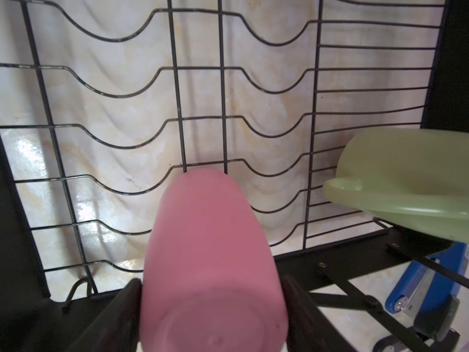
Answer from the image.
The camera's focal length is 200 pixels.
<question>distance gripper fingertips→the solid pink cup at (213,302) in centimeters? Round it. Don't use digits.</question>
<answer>three centimetres</answer>
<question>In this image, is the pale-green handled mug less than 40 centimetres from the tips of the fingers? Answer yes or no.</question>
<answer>yes</answer>
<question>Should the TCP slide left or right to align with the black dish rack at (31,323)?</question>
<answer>left</answer>
